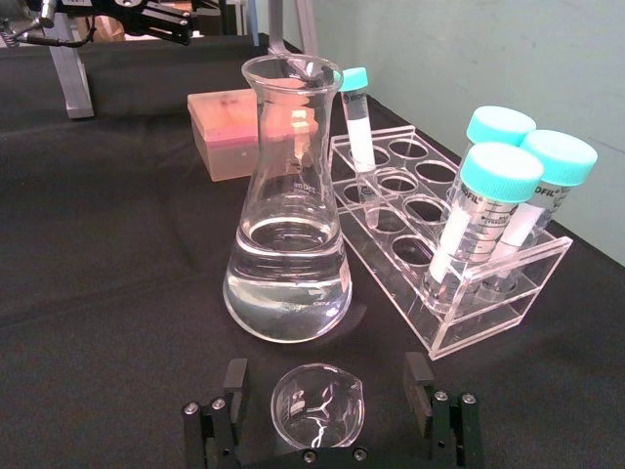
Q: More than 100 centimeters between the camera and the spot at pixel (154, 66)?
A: No.
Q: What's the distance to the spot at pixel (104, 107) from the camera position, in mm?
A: 466 millimeters.
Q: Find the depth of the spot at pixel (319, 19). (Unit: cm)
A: 110.4 centimeters.
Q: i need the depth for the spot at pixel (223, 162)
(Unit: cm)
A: 35.5 centimeters.
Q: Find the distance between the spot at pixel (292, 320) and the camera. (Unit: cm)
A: 22.2 centimeters.
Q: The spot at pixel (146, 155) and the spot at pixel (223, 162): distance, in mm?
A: 94 millimeters.
